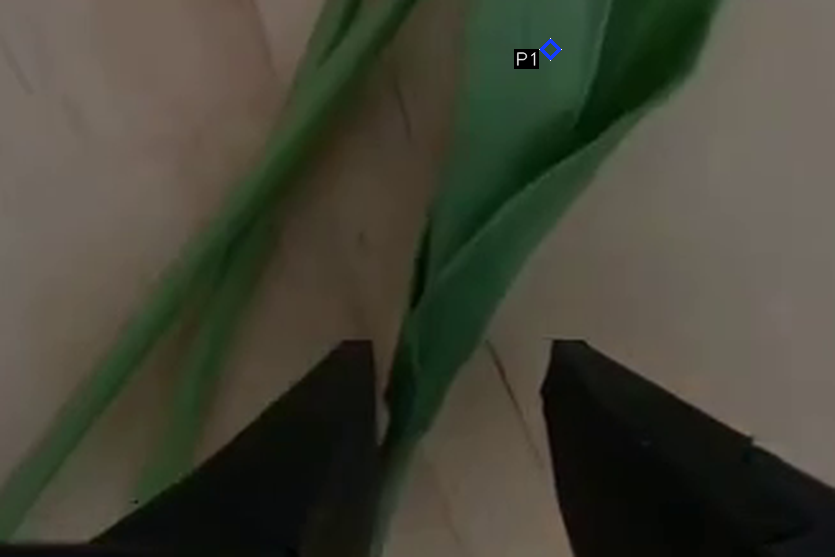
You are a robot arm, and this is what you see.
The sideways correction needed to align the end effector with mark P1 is 0.8 centimeters right.
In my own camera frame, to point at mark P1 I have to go up.
